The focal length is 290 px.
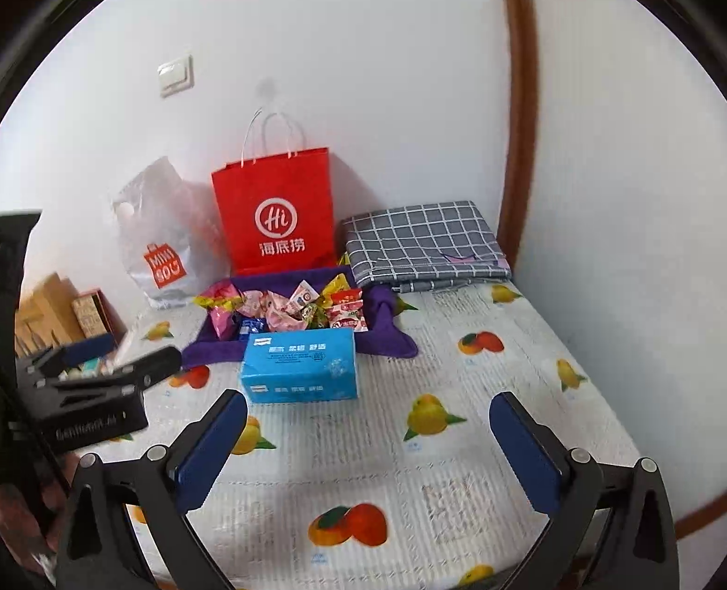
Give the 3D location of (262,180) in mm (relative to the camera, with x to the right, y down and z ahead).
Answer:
(-190, -218, 487)

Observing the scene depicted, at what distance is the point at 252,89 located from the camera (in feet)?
1.513

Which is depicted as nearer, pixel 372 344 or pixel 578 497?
pixel 578 497

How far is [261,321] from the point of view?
458 millimetres

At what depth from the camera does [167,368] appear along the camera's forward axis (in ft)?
0.453

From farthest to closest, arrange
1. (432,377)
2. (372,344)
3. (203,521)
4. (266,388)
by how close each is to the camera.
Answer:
(372,344) > (432,377) > (266,388) > (203,521)

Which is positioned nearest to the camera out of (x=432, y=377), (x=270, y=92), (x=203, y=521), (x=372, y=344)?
(x=203, y=521)

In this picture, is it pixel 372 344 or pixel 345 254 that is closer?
pixel 372 344

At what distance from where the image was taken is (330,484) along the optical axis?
0.270 meters

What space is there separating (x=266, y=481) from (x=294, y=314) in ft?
0.910

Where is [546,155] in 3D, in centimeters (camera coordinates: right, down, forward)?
(43.3, -34.1, 52.6)

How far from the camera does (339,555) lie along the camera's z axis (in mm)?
198

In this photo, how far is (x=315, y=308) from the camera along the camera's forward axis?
453mm

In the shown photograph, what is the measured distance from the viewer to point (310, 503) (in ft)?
0.822

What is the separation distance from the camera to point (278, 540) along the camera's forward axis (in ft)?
0.686

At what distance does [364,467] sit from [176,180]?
1.979 feet

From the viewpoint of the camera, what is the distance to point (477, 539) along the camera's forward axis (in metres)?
0.199

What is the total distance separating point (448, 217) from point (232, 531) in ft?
2.397

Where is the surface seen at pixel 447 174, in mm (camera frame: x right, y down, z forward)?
(204, -301, 646)

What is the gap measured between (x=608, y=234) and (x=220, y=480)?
2.475ft

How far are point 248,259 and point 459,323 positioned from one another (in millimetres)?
446

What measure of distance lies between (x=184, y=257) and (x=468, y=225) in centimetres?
65.1
